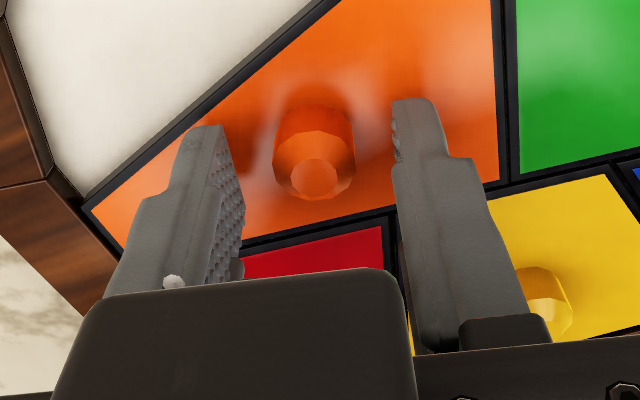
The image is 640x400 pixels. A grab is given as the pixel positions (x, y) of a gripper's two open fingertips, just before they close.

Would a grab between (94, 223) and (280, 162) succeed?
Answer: No

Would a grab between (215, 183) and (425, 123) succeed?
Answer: Yes

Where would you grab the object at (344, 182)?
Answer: [[230, 144], [397, 148]]

